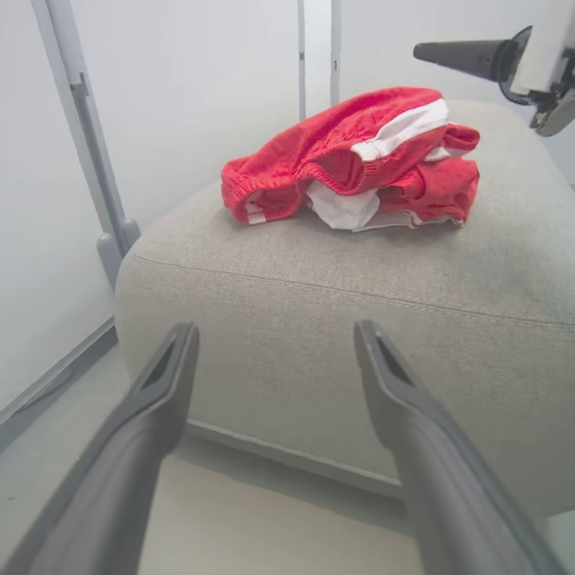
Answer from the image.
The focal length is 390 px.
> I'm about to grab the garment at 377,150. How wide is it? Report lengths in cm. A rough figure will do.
13cm
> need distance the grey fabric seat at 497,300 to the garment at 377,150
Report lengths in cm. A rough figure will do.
16cm
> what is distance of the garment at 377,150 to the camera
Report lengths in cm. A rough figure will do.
34cm
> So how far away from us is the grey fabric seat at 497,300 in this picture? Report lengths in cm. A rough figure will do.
33cm
